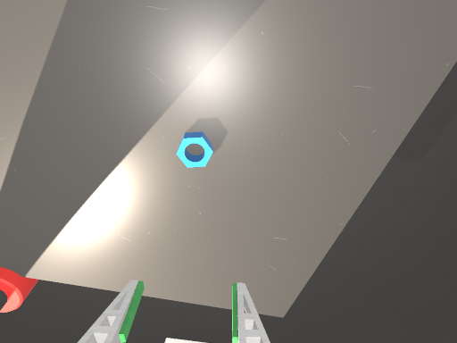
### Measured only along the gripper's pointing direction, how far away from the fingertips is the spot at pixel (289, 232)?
roughly 8.6 inches

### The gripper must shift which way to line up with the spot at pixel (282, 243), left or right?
right

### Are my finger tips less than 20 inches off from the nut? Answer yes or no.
yes

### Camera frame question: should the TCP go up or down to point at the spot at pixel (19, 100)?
up

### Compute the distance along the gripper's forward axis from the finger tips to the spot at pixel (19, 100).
roughly 7.8 inches

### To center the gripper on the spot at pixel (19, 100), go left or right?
left

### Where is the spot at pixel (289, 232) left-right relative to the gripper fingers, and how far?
right: 4.6 inches

